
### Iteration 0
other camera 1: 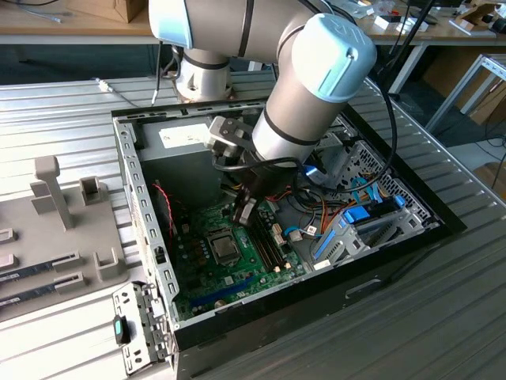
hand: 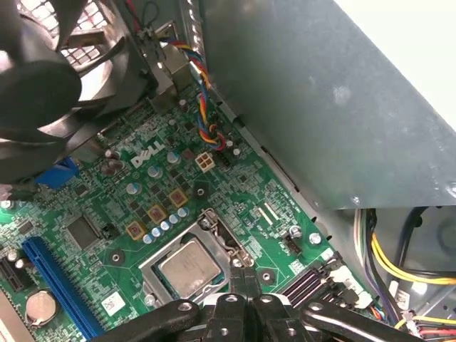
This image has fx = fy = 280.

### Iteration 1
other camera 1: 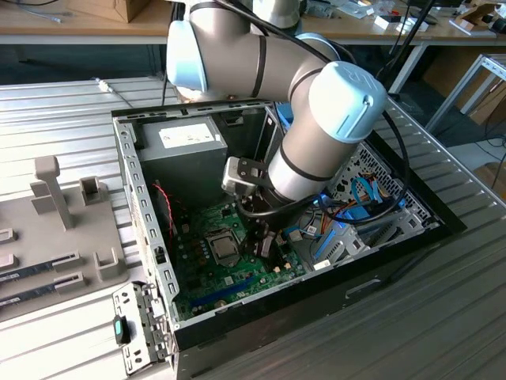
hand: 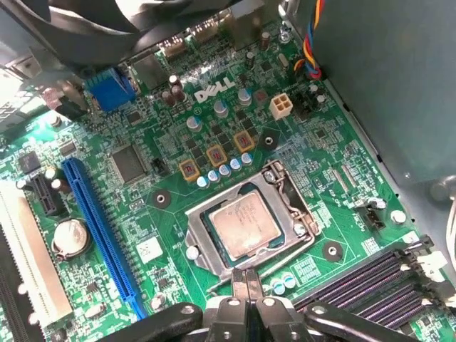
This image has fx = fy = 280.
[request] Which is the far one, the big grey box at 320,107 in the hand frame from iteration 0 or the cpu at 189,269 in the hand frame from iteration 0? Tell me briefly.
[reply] My answer is the cpu.
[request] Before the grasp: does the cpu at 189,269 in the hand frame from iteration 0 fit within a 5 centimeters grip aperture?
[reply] Yes
